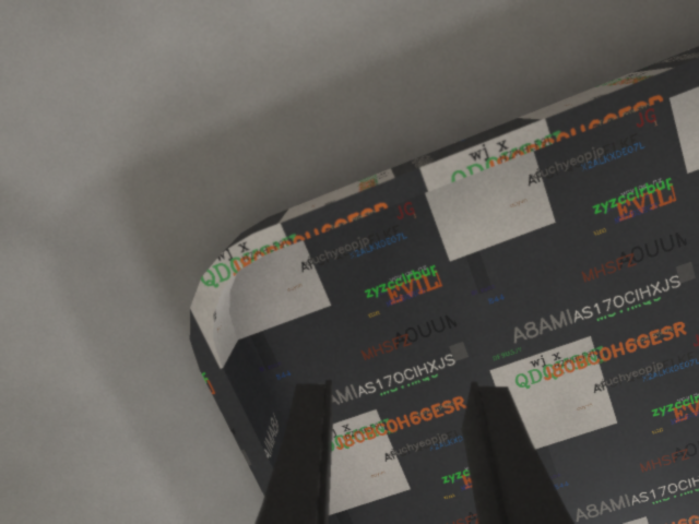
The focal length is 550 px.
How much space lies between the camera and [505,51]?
0.491 feet

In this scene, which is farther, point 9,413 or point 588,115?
point 9,413

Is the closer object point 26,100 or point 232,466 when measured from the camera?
point 26,100

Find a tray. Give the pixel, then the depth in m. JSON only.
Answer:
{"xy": [487, 305], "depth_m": 0.166}

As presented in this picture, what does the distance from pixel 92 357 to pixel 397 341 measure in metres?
0.097

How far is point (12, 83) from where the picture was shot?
0.509 ft

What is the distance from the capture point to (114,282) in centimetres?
17.0

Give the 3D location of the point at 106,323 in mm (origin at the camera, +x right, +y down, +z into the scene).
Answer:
(-76, 19, 174)

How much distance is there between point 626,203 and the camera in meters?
0.157

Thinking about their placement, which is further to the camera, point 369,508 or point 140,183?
point 369,508

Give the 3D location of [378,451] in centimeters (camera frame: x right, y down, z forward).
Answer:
(0.9, 6.2, 18.1)

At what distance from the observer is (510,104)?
0.153 meters

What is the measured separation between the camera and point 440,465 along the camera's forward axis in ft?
0.595

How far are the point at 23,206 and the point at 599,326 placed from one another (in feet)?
0.577

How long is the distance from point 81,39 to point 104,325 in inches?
3.31

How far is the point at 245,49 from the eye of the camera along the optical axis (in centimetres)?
15.1

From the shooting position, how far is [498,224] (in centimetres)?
15.9

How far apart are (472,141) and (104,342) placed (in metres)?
0.128
